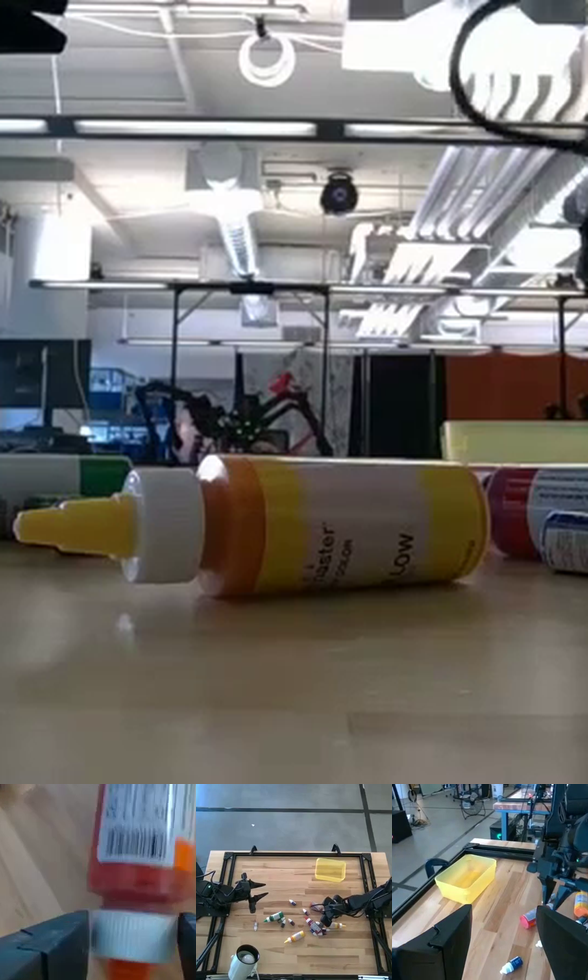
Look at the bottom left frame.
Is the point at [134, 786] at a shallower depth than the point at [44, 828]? Yes
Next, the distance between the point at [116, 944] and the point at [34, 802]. Somewhere around 0.075m.
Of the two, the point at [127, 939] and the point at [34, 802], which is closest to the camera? The point at [127, 939] is nearer.
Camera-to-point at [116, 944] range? 0.104m from the camera.
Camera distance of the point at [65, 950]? I'd say 0.079m.
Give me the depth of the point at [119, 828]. It's 0.103m away.
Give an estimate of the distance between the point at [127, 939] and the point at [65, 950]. Looks like 0.029m.
